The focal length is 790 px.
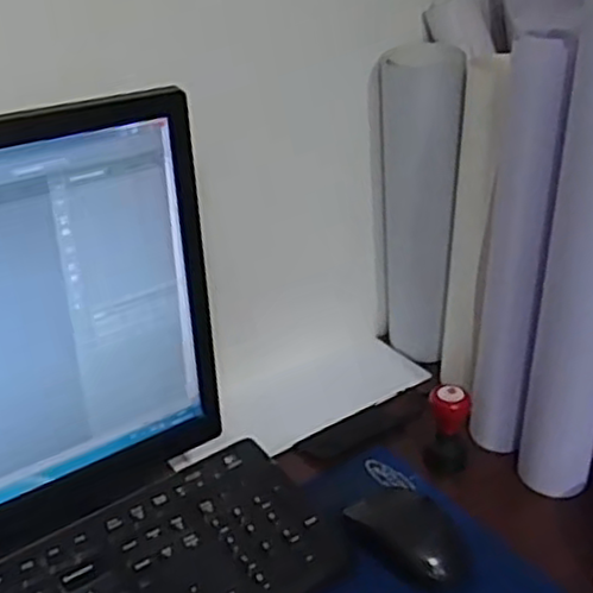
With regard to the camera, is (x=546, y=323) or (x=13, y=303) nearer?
(x=13, y=303)

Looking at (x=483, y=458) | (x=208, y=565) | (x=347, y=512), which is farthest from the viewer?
(x=483, y=458)

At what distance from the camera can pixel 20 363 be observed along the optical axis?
0.517 m

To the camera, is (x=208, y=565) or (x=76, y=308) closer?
(x=76, y=308)

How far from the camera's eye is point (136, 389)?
58.3cm

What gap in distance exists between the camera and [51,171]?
19.04 inches

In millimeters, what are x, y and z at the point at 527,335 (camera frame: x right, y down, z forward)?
(198, 34, 672)

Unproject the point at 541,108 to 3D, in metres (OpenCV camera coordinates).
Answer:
(0.183, -0.140, 0.572)

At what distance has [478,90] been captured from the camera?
676mm

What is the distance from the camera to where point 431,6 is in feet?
2.441

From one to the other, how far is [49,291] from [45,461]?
12.3 cm

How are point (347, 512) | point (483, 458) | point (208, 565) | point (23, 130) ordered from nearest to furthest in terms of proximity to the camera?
point (23, 130), point (208, 565), point (347, 512), point (483, 458)

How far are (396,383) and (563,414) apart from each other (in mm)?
229

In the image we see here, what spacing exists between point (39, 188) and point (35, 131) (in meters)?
0.036

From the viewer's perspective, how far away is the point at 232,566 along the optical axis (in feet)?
1.950

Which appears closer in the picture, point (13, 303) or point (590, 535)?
point (13, 303)

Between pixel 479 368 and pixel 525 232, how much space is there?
0.163 m

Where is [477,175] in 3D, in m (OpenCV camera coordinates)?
(0.164, -0.110, 0.705)

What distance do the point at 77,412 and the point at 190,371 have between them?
0.289 feet

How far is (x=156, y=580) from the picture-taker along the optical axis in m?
0.582

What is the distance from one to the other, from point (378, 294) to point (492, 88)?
0.965 ft

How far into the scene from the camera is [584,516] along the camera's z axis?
2.189ft

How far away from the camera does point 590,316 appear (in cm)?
62.7
